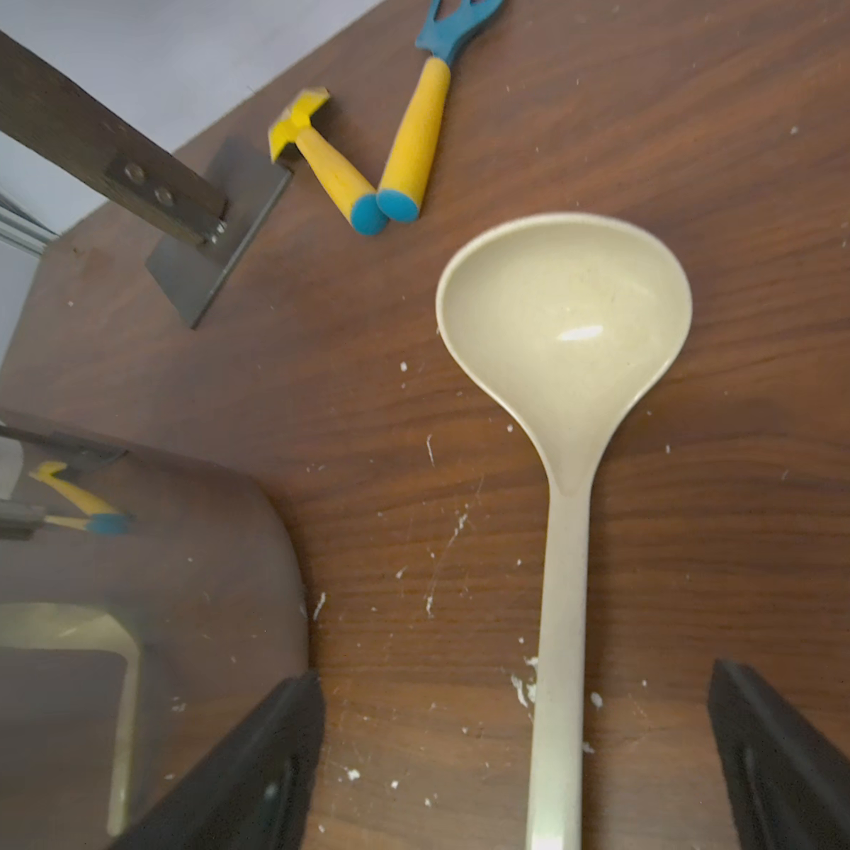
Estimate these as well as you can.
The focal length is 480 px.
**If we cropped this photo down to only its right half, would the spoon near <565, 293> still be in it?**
yes

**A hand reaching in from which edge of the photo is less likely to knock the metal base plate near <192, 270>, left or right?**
right

